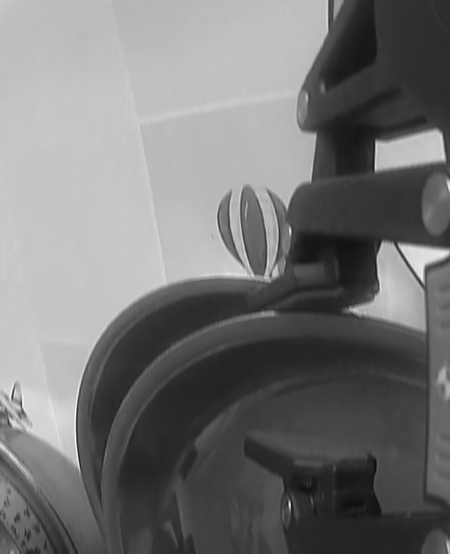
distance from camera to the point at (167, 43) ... 0.227 m.
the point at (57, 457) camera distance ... 0.319 m.
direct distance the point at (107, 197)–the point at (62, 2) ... 0.093 m.
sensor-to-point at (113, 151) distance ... 0.256 m.
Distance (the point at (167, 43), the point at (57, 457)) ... 0.225 m.
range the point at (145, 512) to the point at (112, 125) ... 0.158 m.
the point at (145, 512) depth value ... 0.183 m.
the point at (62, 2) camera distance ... 0.248 m.
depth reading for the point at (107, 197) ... 0.266 m.
